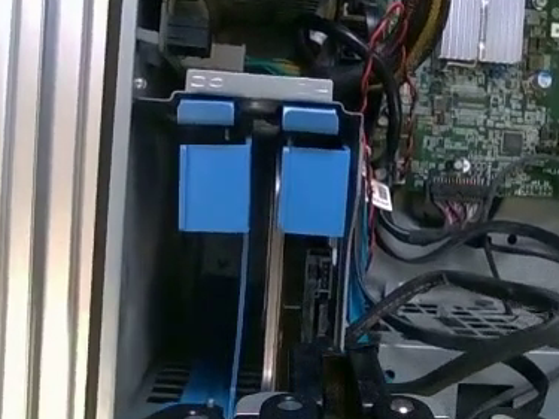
1. Point to the green motherboard, then give the depth in millimetres. If it isn't there, say "unknown".
(553, 48), 320 millimetres
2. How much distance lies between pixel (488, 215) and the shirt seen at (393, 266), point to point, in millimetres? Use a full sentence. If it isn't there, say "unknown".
unknown
